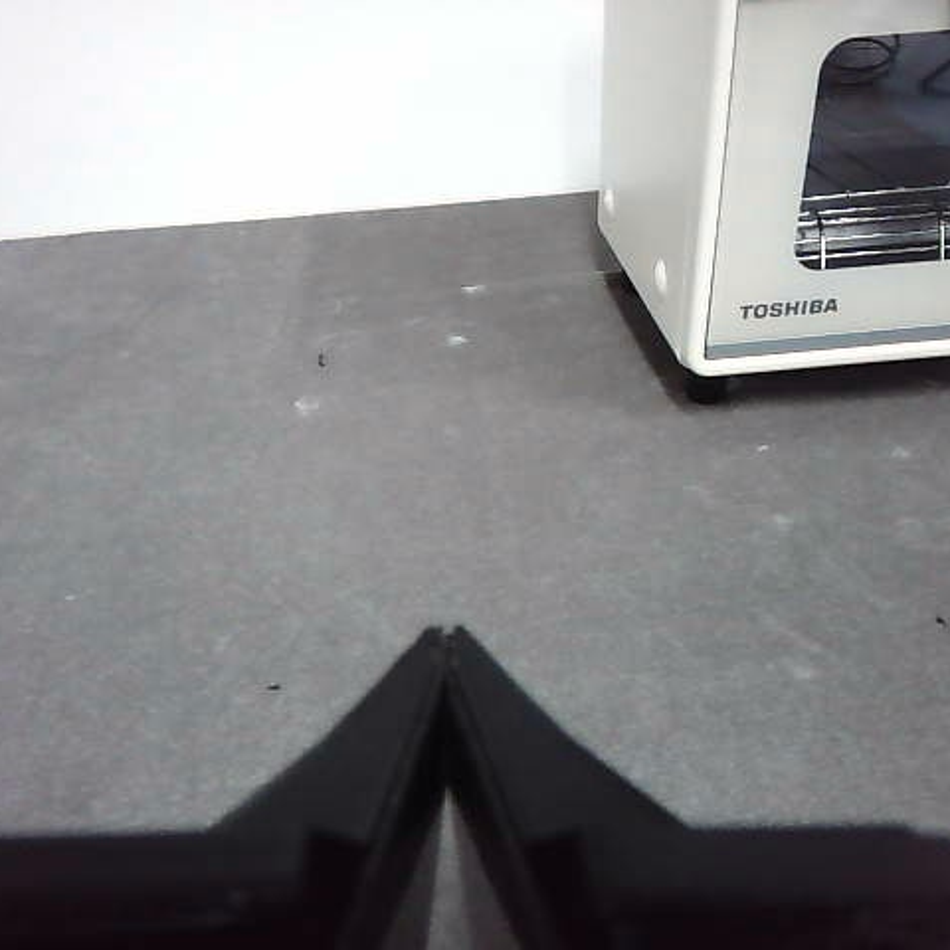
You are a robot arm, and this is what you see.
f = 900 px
Prompt: How far left or right should I steer the arm to line up with the oven at (826, 177)?
Response: That's 0.147 meters to the right.

Prompt: What is the forward (approach-axis) distance from the jaw tips to the oven at (826, 177)?
Response: Looks like 0.263 meters.

Prompt: How far do you have to raise or lower the gripper, in its own frame, to point straight at the oven at (826, 177)?
Response: That's 0.057 meters up, gripper frame.

